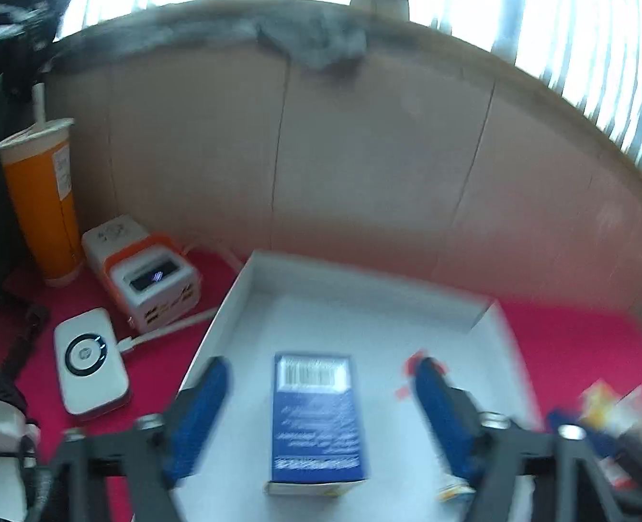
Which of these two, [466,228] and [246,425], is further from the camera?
[466,228]

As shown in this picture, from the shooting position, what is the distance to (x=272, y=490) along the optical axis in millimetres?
129

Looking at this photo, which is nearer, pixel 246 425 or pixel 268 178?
pixel 246 425

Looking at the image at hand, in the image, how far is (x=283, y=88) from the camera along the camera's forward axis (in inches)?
8.95

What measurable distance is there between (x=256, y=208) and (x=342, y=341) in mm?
159

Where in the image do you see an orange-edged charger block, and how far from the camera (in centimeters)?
[152,276], 21.9 centimeters

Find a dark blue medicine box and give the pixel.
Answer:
[317, 419]

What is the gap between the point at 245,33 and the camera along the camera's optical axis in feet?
0.630

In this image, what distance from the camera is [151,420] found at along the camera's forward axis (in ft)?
0.232

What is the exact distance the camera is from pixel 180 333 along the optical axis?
0.231m

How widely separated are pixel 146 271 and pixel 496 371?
0.338 meters

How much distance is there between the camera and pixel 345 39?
0.609ft

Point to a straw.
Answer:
[39,104]

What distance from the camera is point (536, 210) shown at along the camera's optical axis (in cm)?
30.1

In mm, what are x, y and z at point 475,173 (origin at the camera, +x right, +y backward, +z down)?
(176, -294, -103)

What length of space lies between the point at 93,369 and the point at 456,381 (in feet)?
1.019

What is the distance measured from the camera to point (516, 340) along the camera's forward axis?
304 millimetres

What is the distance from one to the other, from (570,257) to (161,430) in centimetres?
48.3

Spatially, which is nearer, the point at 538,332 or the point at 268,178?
the point at 268,178

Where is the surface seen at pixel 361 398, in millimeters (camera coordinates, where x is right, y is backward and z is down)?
(32, -217, 110)
